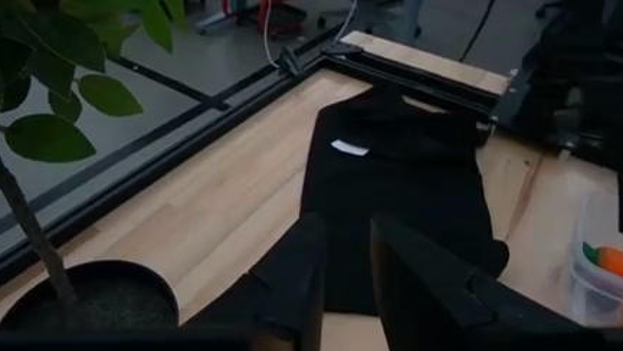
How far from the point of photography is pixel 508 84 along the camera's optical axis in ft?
2.678

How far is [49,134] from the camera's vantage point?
0.552 feet

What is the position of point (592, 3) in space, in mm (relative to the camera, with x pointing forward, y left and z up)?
(569, -348, 213)

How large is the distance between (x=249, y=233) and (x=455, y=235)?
233 mm

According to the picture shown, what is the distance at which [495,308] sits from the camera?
0.210 ft

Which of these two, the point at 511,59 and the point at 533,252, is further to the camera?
the point at 511,59

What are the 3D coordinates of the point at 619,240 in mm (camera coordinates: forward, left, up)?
(545, -359, -76)

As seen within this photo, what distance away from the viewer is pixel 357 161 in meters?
0.627

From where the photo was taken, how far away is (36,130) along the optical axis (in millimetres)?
167

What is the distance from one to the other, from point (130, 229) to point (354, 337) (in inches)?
10.62

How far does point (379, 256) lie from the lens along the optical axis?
0.321 feet

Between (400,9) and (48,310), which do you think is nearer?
(48,310)

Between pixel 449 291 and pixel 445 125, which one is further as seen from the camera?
pixel 445 125

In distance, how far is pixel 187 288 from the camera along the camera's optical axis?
462 millimetres

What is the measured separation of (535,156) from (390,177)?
0.763 feet

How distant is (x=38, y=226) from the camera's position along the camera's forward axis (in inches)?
9.76

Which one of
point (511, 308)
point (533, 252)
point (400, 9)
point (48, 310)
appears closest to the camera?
point (511, 308)

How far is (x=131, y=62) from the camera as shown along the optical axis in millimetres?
2632

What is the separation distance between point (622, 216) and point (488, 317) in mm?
427

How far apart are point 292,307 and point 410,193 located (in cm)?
53.4

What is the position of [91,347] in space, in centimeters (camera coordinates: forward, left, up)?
(3.5, 1.6, -1.3)

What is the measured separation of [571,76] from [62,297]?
0.642m

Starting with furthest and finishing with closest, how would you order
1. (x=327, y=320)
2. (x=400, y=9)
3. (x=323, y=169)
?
(x=400, y=9) > (x=323, y=169) > (x=327, y=320)
